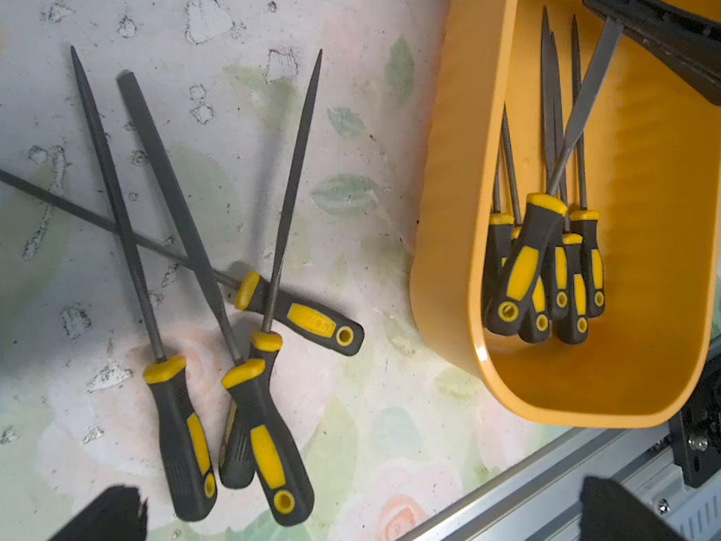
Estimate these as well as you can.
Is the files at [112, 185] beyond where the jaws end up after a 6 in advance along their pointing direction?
No
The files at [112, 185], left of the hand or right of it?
Left
